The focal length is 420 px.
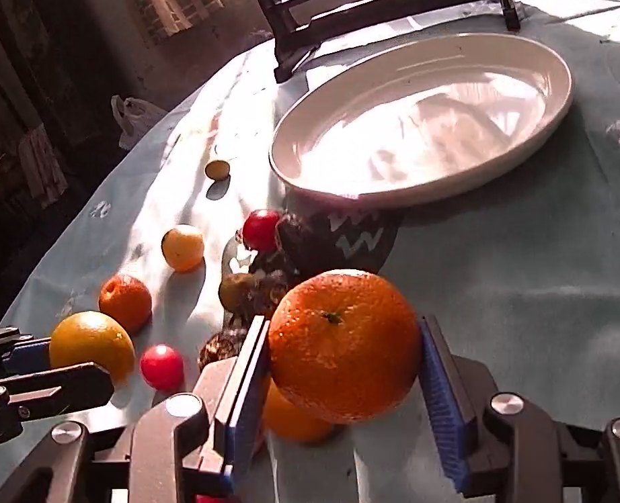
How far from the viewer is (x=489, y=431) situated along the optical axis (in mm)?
74

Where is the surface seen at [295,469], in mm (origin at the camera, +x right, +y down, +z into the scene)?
(-9, 104, 177)

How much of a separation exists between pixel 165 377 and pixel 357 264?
142 millimetres

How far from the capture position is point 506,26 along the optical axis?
417mm

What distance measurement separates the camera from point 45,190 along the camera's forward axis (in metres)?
1.825

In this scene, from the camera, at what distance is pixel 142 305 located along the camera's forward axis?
1.015ft

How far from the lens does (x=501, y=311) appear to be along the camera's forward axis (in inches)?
7.25

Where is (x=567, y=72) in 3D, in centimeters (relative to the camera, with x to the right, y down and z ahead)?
(18.8, -13.0, 24.1)

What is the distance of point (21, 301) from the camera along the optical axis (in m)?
0.454

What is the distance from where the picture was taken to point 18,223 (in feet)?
7.595

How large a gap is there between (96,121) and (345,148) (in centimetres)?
166.6

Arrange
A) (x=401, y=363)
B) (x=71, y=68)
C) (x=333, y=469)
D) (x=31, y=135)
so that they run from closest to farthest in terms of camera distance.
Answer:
(x=401, y=363) < (x=333, y=469) < (x=71, y=68) < (x=31, y=135)

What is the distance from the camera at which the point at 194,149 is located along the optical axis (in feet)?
1.712

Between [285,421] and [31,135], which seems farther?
[31,135]

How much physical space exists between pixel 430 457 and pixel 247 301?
0.141 m

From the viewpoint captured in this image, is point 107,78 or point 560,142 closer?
point 560,142

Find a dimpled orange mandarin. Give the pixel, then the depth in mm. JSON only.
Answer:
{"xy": [346, 346], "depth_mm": 101}

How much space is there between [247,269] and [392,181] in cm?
12.3

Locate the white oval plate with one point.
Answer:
(544, 121)
